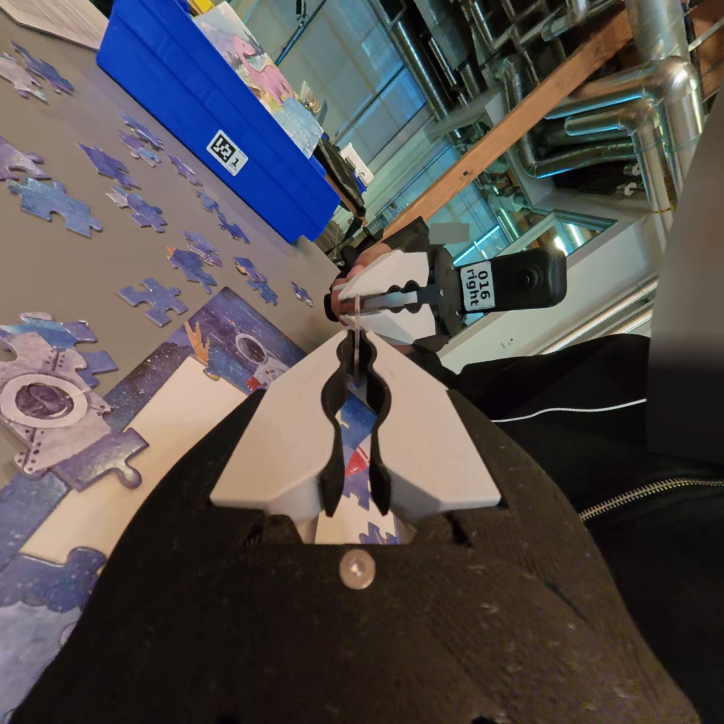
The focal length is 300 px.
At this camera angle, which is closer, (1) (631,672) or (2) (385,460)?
(1) (631,672)

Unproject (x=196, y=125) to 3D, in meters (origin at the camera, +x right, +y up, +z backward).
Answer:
(-0.197, 0.281, -0.362)

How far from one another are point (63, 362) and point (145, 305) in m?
0.063

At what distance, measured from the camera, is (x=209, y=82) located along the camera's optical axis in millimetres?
336

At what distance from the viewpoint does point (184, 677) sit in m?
0.040

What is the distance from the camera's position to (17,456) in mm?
96

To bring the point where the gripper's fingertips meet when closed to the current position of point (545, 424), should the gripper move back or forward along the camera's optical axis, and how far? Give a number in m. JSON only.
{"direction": "forward", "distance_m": 0.140}

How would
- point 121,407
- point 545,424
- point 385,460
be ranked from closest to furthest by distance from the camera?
1. point 385,460
2. point 121,407
3. point 545,424

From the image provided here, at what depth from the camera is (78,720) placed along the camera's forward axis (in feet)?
0.120

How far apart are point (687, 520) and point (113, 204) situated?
1.390 feet

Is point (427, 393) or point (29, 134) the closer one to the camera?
point (427, 393)

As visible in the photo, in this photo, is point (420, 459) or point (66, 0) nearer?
point (420, 459)

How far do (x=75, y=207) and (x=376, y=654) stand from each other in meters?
0.252

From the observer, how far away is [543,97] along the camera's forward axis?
231.2 centimetres

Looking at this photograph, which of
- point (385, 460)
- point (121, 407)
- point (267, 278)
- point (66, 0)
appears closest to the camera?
point (385, 460)

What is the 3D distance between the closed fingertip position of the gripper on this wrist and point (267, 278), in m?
0.217

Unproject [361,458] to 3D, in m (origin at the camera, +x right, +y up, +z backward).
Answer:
(-0.001, -0.081, -0.254)

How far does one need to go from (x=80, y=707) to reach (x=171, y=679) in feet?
0.033

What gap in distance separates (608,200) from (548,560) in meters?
4.004

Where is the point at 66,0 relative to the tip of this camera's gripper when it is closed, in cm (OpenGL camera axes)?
(-34.6, 41.0, -20.3)

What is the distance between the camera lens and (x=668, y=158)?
202.9 centimetres

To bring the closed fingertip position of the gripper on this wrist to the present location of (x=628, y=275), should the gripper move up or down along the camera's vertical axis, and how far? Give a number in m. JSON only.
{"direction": "up", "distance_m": 0.747}

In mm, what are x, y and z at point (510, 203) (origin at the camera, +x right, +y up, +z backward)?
(2183, 2326, -4457)

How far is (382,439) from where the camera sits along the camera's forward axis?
0.078m

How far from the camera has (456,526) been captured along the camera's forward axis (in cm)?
6.0

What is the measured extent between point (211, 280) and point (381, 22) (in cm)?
698.9

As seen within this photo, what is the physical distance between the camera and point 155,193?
10.10 inches
